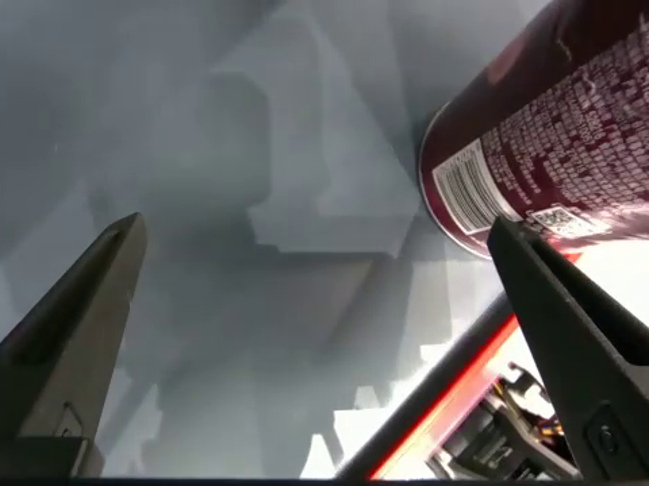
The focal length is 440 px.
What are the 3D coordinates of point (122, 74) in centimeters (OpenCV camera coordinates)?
(-7.8, -6.4, 16.4)

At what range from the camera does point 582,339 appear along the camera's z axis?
0.299 ft

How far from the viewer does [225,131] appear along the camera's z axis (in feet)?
0.539

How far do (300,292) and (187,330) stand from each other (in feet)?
0.140

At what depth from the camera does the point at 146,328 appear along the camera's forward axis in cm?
15.2

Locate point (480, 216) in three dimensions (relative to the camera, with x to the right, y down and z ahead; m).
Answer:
(0.048, -0.008, 0.143)

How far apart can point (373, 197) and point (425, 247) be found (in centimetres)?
2.6

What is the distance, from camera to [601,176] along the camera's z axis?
102 millimetres

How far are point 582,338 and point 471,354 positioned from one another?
74mm

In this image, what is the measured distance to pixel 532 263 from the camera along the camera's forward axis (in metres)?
0.109

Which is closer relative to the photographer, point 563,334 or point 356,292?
point 563,334

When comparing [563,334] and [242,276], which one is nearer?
[563,334]

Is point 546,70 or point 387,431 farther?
point 387,431

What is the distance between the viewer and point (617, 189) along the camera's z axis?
10.1 cm

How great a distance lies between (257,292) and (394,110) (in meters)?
0.086

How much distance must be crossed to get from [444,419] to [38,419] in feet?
0.435

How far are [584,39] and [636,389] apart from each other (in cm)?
6.9

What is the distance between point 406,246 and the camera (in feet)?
0.538

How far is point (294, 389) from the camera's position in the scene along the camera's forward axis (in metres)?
0.153

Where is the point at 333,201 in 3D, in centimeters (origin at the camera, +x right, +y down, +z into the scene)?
(0.3, -1.5, 16.4)

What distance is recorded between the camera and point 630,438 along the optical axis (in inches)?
3.07
